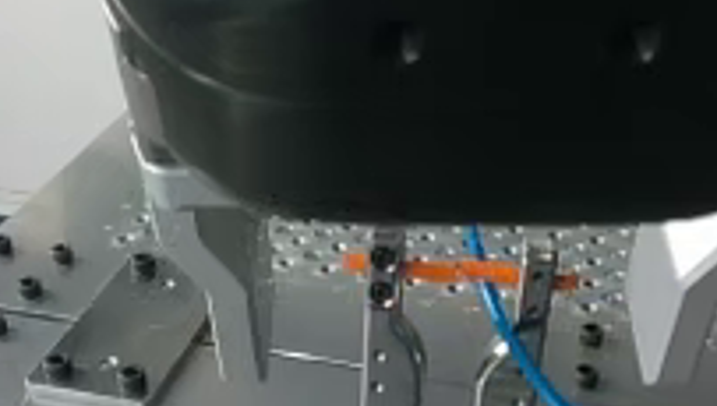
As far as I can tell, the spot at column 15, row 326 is 0.449 m from the camera.
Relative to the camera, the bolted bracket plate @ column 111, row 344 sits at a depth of 0.430 m.
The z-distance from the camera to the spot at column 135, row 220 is 0.532 m.
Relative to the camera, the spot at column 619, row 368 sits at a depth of 0.429 m.
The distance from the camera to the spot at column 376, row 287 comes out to 0.188 m.
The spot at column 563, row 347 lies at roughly 0.442 m from the camera.
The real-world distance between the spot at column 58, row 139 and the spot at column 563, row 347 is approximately 1.553 m.
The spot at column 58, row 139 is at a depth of 1.866 m.
